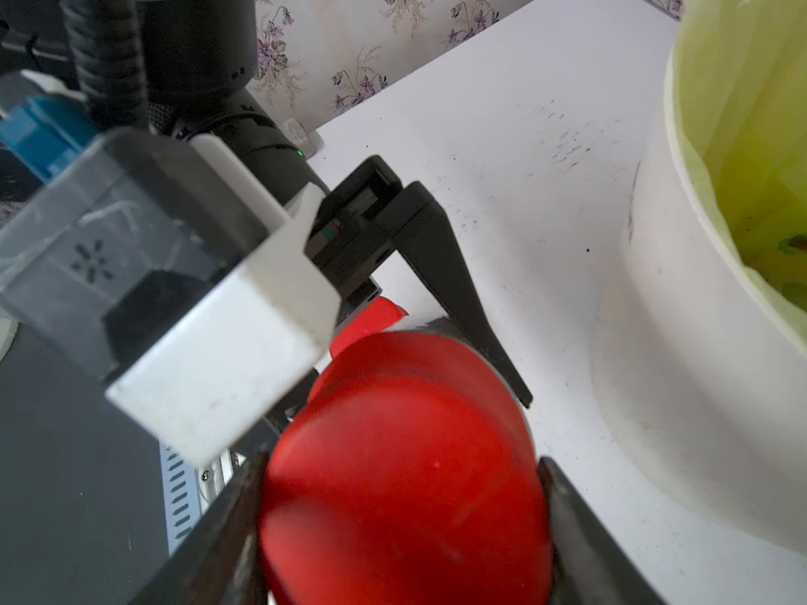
Operator: On a mirror-reversed display of this view, which side of the lid near (406, 471) would the yellow-green avocado-print liner near (806, 94) show up on, left or right? Answer in JSON.
Robot: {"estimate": "left"}
Operator: Would the yellow-green avocado-print liner near (806, 94) be right of centre in a horizontally flipped copy of this image? Answer in JSON.
Robot: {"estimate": "no"}
